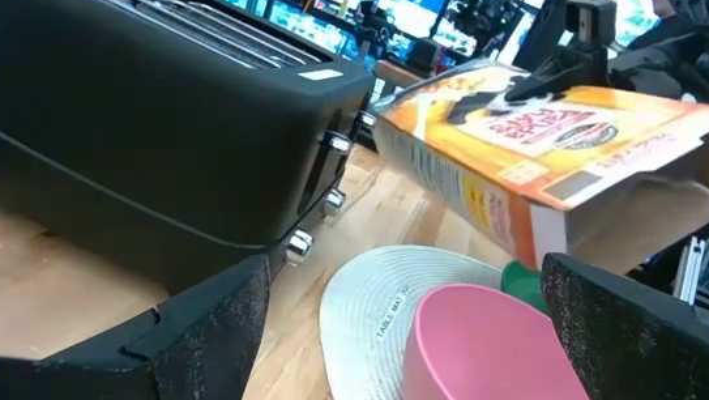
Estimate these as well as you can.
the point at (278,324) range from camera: 0.32 m.
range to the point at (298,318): 0.33 m.
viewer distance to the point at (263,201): 0.26 m.
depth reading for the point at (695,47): 0.38 m.
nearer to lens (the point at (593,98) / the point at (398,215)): The point at (593,98).
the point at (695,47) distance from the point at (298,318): 0.44 m.
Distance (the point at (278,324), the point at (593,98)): 0.31 m.
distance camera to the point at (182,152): 0.25 m.
